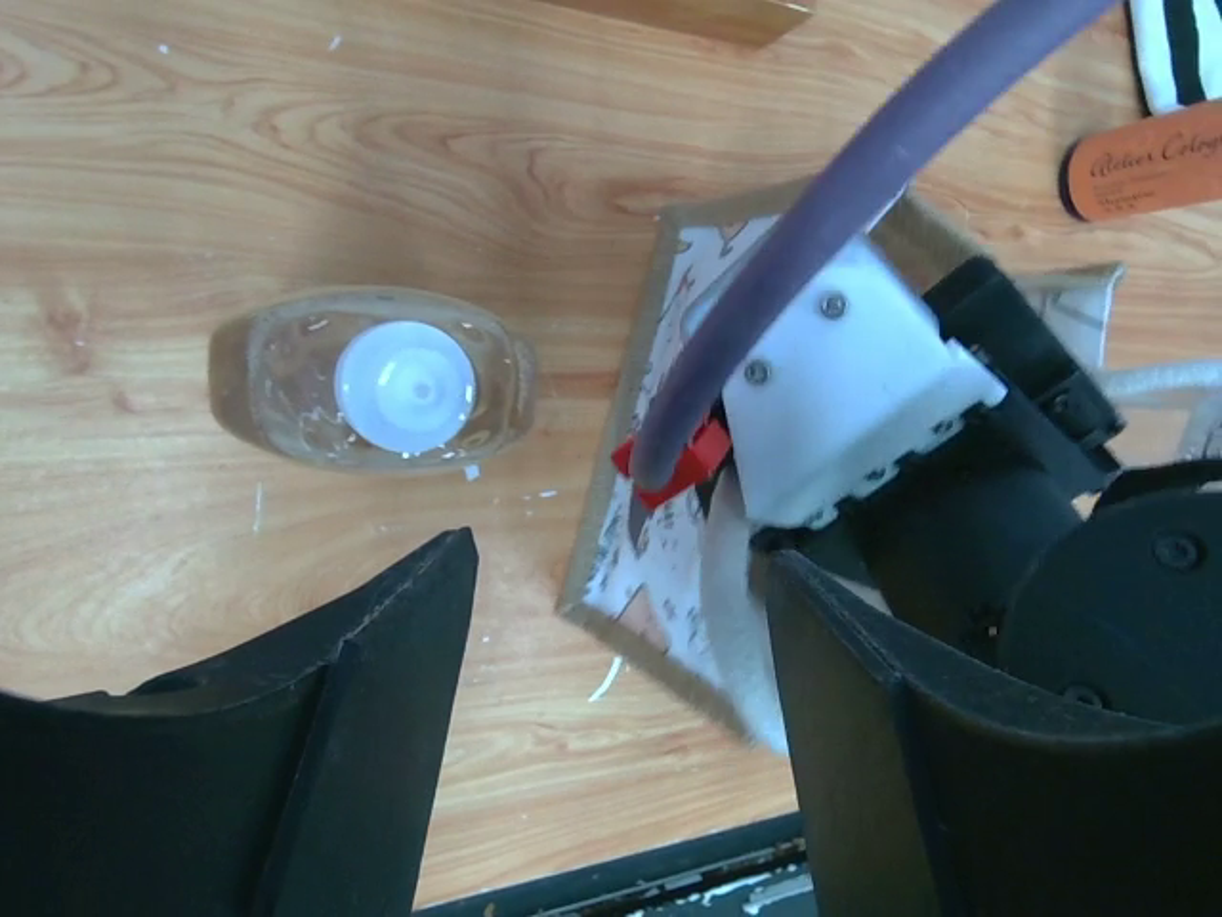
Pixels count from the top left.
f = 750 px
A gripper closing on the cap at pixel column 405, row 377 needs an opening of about 0.031 metres.
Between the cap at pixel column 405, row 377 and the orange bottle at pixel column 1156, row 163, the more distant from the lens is the orange bottle.
